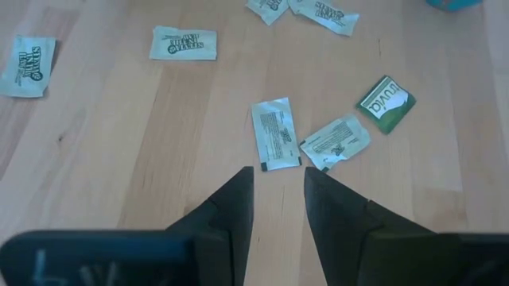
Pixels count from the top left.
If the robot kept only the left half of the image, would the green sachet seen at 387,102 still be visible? no
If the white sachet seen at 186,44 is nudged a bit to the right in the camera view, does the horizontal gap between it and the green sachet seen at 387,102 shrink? yes
